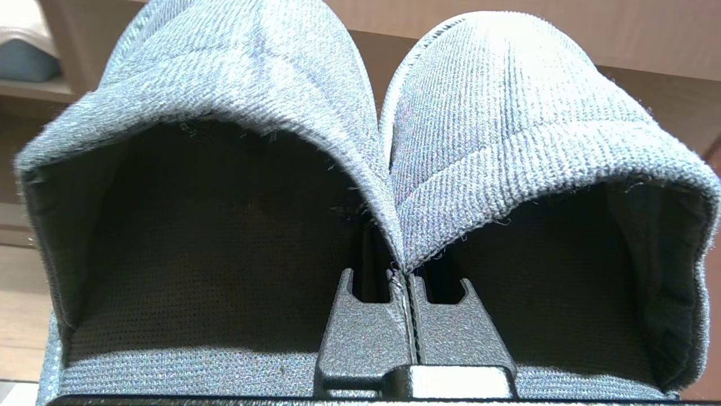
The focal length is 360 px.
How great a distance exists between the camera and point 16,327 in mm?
727

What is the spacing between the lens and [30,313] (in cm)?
75.3

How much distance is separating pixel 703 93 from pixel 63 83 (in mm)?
1207

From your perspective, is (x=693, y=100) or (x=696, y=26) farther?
(x=693, y=100)

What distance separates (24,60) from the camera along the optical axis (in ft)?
2.12

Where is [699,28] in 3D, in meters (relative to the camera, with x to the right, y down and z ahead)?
(0.516, -0.269, 0.559)

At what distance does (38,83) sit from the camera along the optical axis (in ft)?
2.17

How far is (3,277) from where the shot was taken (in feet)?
2.65

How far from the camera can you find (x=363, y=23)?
0.57 meters

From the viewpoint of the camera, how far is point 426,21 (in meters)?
0.56

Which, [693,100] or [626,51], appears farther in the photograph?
[693,100]

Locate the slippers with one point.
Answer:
(360, 141)

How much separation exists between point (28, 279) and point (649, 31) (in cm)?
130.5

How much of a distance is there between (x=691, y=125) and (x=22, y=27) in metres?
1.25

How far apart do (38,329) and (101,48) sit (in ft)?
1.88

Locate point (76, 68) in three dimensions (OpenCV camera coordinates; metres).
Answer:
(-0.505, -0.236, 0.630)

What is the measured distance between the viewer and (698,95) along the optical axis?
0.70 meters
